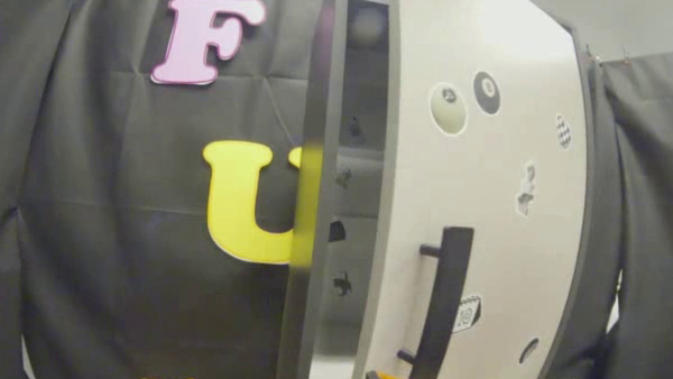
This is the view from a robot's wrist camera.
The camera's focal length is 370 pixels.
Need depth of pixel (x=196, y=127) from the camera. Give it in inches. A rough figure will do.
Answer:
34 in
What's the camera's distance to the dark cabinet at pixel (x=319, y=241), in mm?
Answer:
387 mm
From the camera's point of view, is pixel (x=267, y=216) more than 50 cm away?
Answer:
yes
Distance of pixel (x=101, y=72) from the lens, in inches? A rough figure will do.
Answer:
32 in
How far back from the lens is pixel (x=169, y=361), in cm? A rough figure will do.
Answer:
78 cm
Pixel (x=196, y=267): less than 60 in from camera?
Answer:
yes
